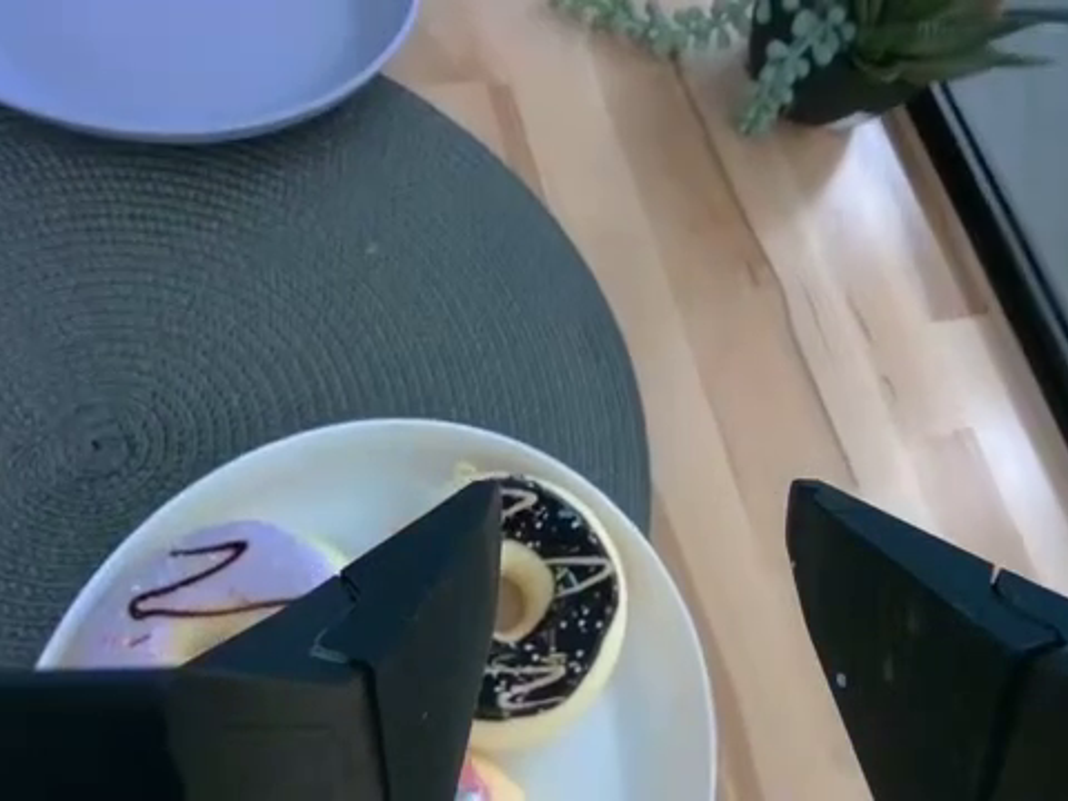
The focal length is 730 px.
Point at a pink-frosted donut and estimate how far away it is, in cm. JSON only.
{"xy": [219, 584], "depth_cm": 19.5}
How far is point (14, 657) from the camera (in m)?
0.21
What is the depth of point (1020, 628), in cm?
6.4
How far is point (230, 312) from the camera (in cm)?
25.7
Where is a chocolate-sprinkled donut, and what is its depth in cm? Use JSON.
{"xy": [539, 599], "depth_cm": 22.0}
